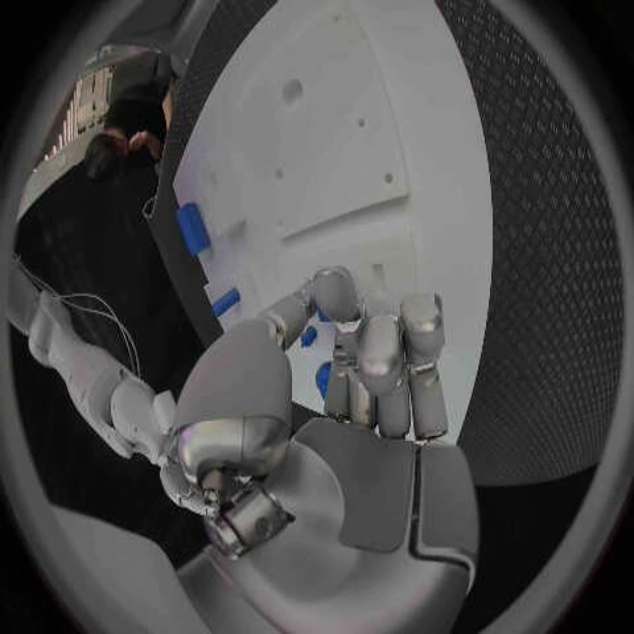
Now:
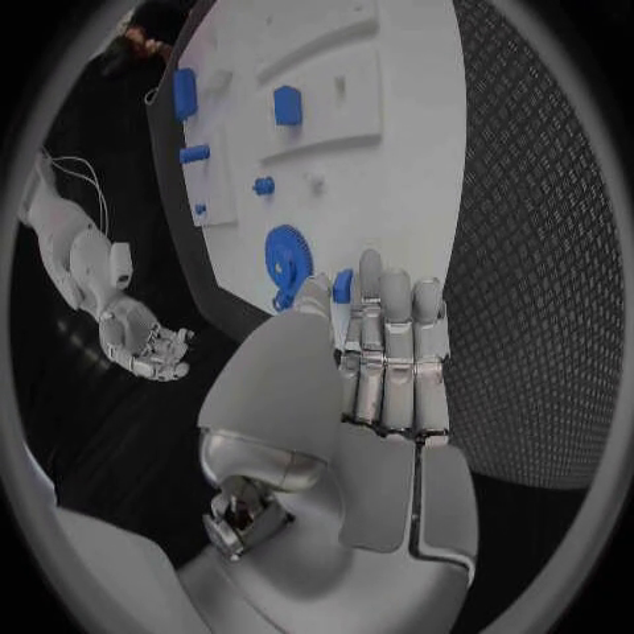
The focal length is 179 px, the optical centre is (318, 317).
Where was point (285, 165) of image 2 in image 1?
[328, 321]
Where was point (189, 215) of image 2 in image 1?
[219, 328]
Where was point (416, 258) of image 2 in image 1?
[449, 383]
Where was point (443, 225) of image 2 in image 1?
[468, 362]
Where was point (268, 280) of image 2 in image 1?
[319, 394]
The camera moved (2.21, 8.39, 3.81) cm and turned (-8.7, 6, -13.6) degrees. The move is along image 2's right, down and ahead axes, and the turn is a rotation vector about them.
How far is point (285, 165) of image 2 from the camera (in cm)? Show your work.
In image 1: (328, 321)
Lens distortion: too large to triangulate
Depth ≈ 13.5 cm
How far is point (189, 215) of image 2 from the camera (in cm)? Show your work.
In image 1: (219, 328)
Lens distortion: too large to triangulate
Depth ≈ 30.6 cm
